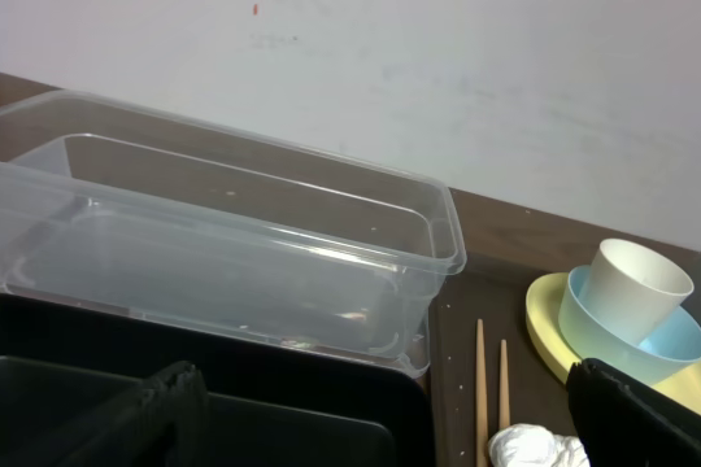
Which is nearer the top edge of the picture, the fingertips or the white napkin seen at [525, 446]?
The fingertips are nearer the top of the picture than the white napkin seen at [525, 446].
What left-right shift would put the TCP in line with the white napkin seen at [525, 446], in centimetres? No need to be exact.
It comes to 8 cm right.
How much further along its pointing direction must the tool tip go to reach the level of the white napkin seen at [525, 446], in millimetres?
The white napkin seen at [525, 446]: 93 mm.
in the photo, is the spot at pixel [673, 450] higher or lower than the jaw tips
The spot at pixel [673, 450] is lower in the photo.
